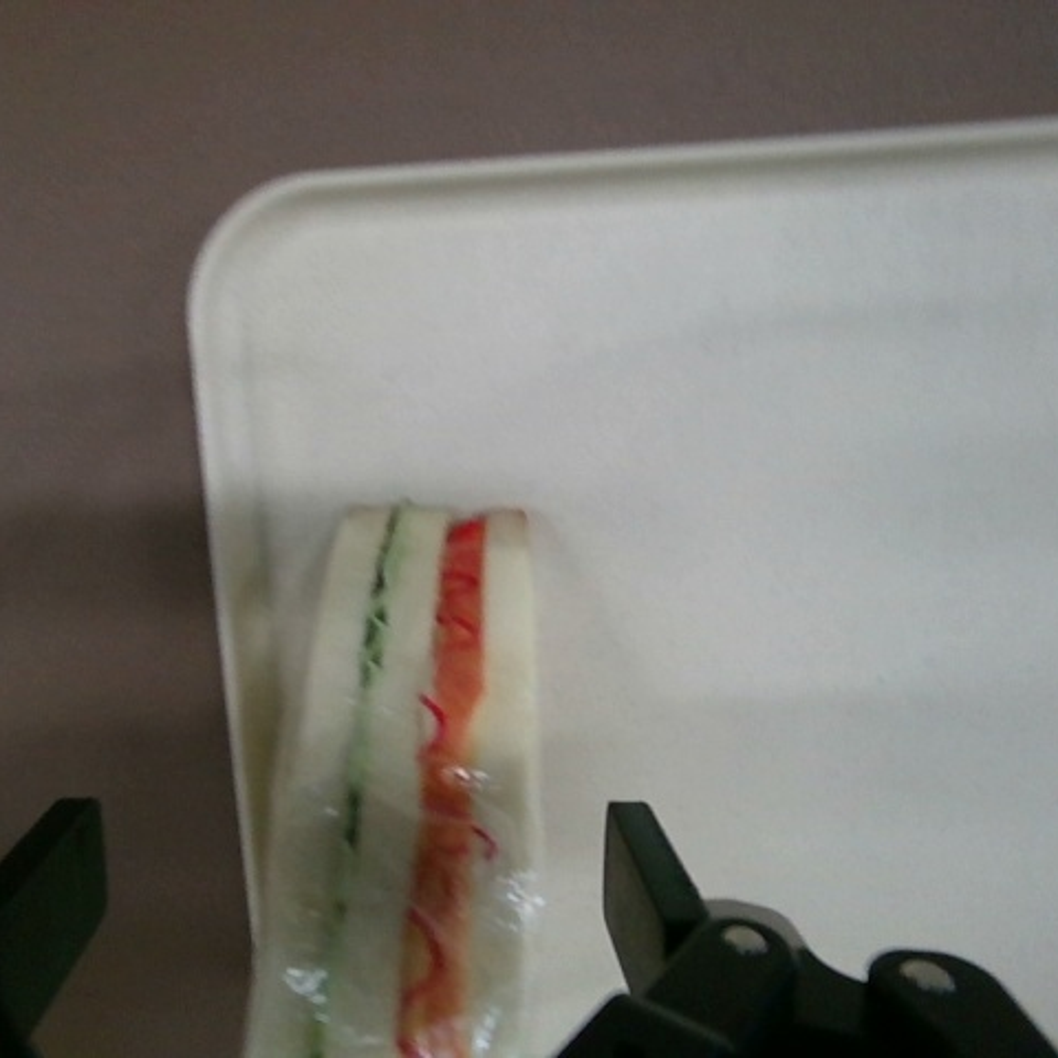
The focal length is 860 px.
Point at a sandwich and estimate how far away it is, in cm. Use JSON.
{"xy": [415, 772], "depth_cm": 17.7}
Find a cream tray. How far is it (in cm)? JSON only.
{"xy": [772, 441], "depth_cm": 22.0}
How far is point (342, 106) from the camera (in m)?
0.213
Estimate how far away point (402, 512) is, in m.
0.223
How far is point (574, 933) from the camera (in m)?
0.242
